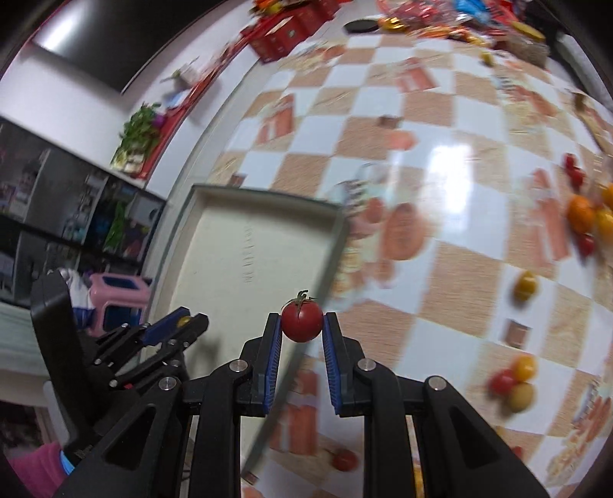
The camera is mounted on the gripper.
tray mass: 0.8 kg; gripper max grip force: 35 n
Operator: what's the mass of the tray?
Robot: 0.8 kg
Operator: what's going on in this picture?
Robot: a gripper is holding a small red tomato above a table with a checkered, patterned cover, with a shallow cream tray and several small fruits on it.
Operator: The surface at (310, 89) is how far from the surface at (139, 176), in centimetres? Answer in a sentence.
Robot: The vector from the surface at (139, 176) to the surface at (310, 89) has a length of 138.2 cm.
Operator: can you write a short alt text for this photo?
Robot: a gripper holds a small red tomato over a checkered tabletop beside a cream tray.
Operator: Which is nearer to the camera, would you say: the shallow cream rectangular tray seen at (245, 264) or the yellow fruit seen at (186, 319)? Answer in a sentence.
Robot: Of the yellow fruit seen at (186, 319) and the shallow cream rectangular tray seen at (245, 264), the one nearer the lens is the yellow fruit.
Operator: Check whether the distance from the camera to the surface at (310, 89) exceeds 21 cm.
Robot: Yes.
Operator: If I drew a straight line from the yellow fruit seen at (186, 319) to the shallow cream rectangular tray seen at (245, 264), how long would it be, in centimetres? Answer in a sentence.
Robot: Measured point to point, the yellow fruit seen at (186, 319) and the shallow cream rectangular tray seen at (245, 264) are 8.5 cm apart.
